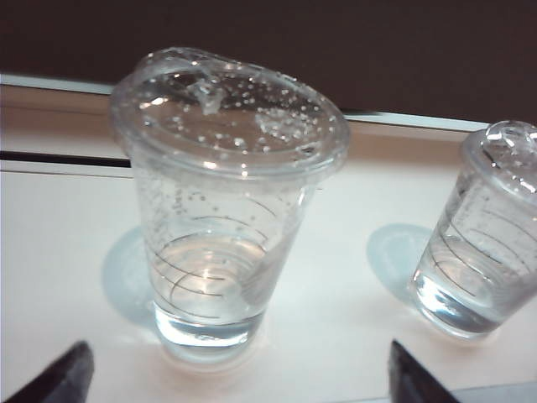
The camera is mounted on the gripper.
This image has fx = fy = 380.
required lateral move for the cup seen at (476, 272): right
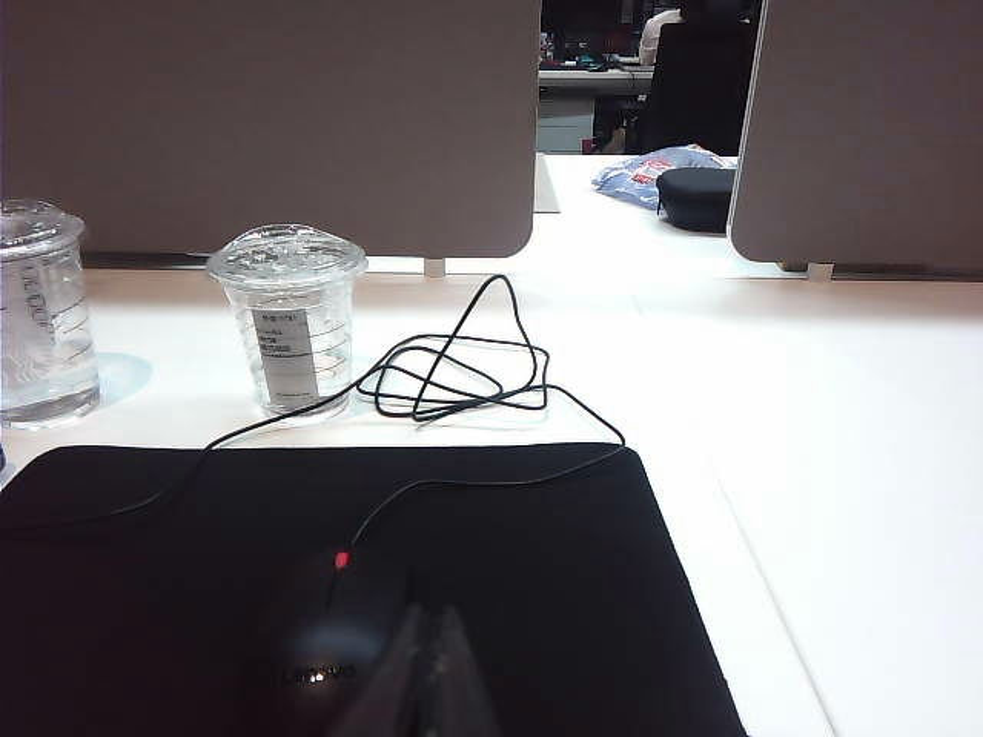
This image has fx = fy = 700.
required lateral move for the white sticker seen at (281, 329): left
